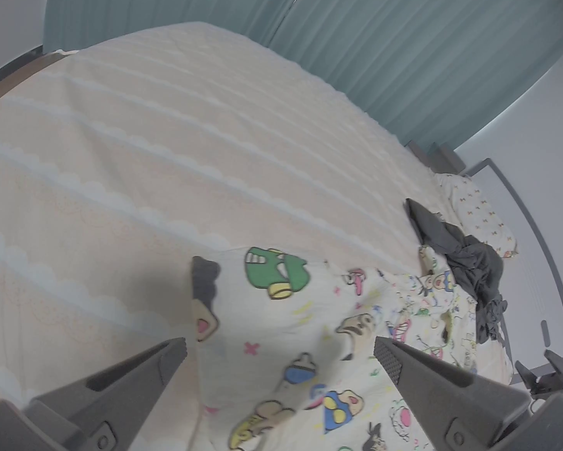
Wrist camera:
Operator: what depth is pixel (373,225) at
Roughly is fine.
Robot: 13 in
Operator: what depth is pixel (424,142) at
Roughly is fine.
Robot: 58 in
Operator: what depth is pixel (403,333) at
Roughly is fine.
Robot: 8 in
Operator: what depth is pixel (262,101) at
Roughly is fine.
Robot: 14 in
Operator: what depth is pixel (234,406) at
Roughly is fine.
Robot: 3 in
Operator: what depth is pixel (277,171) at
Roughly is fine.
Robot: 10 in
